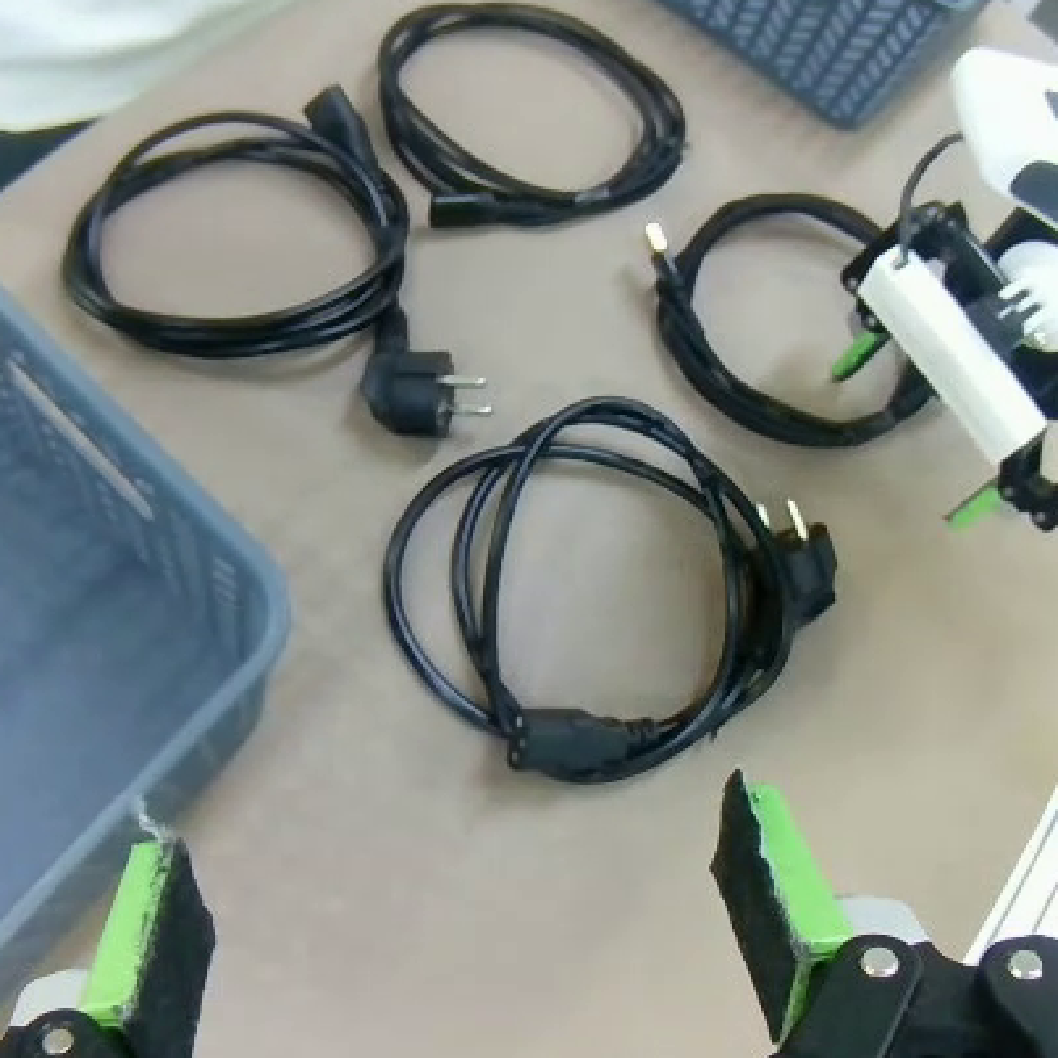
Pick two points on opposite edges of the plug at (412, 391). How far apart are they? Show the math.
Actual size ≈ 4.1 cm
Endpoints: (384, 424), (446, 353)
Size in pixels = √((446 − 384)² + (424 − 353)²) = 94 px
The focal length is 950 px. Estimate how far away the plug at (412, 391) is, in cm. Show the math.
Depth = focal length × actual size / size in pixels = 950 × 4.1 / 94 = 41.4 cm
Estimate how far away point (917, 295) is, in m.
0.272
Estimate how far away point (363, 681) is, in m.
0.375
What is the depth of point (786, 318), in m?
0.465
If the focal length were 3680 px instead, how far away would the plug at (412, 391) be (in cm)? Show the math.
Depth = focal length × actual size / size in pixels = 3680 × 4.1 / 94 = 160.5 cm
